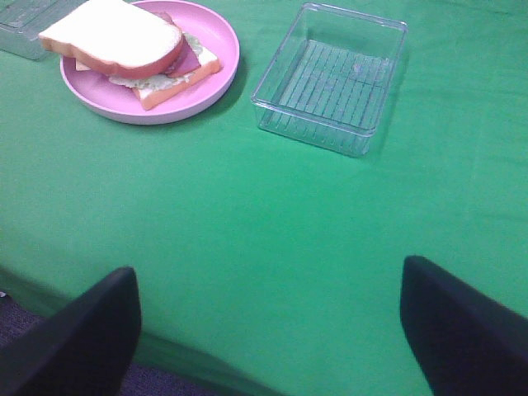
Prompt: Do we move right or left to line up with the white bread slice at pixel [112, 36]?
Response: For the white bread slice at pixel [112, 36], it's left.

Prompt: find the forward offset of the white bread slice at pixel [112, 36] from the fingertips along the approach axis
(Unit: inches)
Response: 15.4 in.

